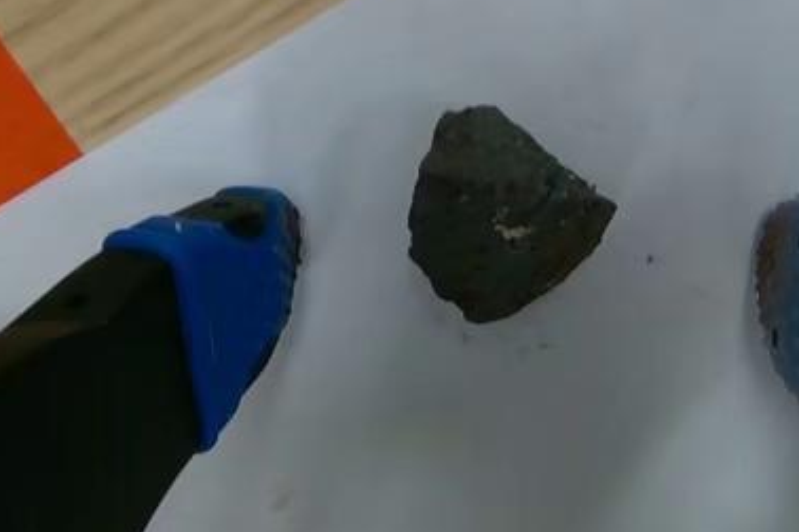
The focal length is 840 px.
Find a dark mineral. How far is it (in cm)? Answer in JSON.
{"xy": [506, 218], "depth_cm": 9.8}
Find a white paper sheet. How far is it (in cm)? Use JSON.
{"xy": [571, 503], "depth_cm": 13.3}
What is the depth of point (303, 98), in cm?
11.2
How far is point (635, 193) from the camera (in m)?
0.12
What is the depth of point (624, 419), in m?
0.13
